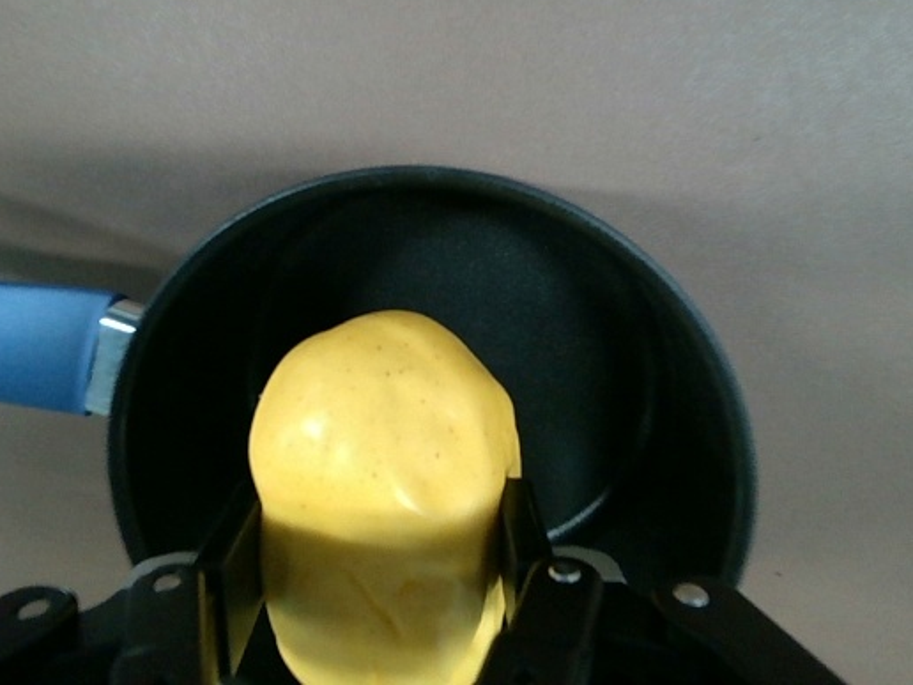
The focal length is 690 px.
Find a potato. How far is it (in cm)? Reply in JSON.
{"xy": [384, 500], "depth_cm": 12.8}
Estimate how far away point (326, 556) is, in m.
0.132
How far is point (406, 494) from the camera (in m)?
0.128
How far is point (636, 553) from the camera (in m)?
0.231
